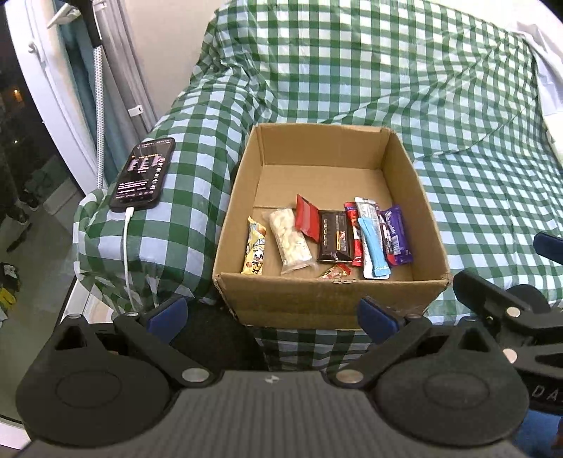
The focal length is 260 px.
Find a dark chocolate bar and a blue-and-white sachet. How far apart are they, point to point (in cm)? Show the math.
Dark chocolate bar: pixel (334, 240), depth ≈ 41.1 cm
Blue-and-white sachet: pixel (374, 247), depth ≈ 38.9 cm
Gap in the image plane ≈ 6.1 cm
Depth gap = 41.1 − 38.9 = 2.2 cm
Distance = √(gap in the image plane² + depth gap²) = √(6.1² + 2.2²) = 6.5 cm
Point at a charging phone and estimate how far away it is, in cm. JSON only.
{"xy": [144, 174], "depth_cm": 35.0}
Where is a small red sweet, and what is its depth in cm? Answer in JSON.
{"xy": [336, 272], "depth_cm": 38.6}
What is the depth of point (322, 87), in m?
0.688
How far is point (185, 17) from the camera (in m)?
0.735
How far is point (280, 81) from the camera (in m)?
0.694
